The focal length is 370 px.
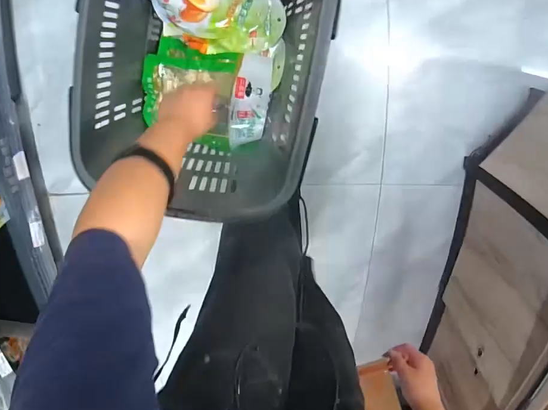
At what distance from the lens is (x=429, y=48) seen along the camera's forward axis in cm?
93.0

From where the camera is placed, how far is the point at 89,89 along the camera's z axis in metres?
0.527

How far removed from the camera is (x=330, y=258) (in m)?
1.228

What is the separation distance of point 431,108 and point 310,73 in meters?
0.652

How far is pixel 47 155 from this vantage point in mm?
1013

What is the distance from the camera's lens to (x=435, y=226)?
119.4 centimetres

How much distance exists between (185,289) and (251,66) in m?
0.857

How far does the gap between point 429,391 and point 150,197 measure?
16.45 inches

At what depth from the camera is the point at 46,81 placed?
3.017 ft

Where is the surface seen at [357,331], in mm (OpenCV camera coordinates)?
(346, 505, 1394)

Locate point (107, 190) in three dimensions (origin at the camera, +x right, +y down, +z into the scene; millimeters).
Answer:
(-146, -15, 300)

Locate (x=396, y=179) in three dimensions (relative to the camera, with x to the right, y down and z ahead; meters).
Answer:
(0.385, -0.085, 1.108)

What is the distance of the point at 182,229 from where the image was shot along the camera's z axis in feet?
3.782

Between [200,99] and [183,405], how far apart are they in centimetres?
39.7

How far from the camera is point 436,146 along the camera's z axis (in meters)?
1.057

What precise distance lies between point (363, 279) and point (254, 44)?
90.0cm

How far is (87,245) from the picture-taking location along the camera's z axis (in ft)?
0.808
